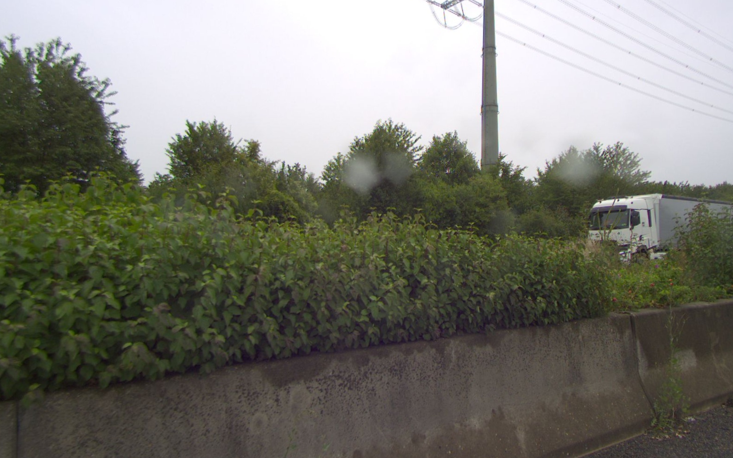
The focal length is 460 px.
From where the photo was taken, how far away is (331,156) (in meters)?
35.6

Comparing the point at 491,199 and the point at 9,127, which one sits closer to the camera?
the point at 9,127

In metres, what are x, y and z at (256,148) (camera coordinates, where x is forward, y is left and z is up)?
(31.42, 7.51, 5.29)

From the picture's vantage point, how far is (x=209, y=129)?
3037 cm

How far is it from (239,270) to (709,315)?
14.5 ft

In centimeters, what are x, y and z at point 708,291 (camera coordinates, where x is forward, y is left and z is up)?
(470, -355, -62)

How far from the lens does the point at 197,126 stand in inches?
1227

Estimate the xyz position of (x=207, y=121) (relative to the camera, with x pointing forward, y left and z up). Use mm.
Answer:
(30160, 10401, 6786)

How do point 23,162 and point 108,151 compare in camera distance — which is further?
point 108,151

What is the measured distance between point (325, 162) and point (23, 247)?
32526 mm

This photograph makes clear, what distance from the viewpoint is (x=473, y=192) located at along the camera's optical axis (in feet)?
101

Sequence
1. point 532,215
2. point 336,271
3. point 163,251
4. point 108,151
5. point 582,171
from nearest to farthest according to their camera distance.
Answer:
point 163,251 < point 336,271 < point 108,151 < point 532,215 < point 582,171

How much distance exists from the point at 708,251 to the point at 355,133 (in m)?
32.7

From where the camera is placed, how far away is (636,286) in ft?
15.4

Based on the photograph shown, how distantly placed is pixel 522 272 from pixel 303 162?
2917 centimetres

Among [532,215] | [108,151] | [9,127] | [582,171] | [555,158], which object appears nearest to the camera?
[9,127]

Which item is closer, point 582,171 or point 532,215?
point 532,215

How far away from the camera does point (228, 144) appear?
3095cm

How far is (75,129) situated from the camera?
23.2 metres

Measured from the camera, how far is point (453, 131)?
41.3 metres

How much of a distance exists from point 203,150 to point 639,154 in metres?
35.7

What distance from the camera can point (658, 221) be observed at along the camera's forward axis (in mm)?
25466

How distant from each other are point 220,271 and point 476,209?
29.2m
